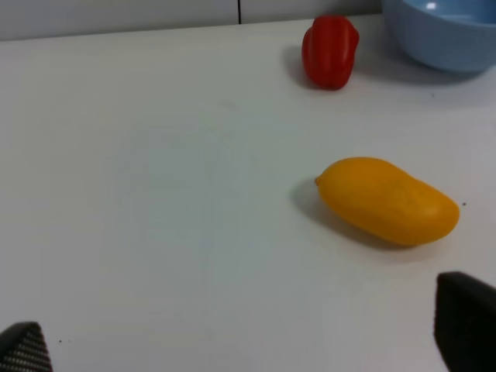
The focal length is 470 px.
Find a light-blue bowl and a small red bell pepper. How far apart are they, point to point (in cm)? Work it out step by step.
Light-blue bowl: pixel (448, 35), depth ≈ 50.0 cm
Small red bell pepper: pixel (331, 39), depth ≈ 53.6 cm
Gap in the image plane ≈ 11.7 cm
Depth gap = 53.6 − 50.0 = 3.6 cm
Total distance = √(gap in the image plane² + depth gap²) = √(11.7² + 3.6²) = 12.2 cm
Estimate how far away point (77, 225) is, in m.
0.43
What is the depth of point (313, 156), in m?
0.49
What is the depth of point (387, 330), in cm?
36.2
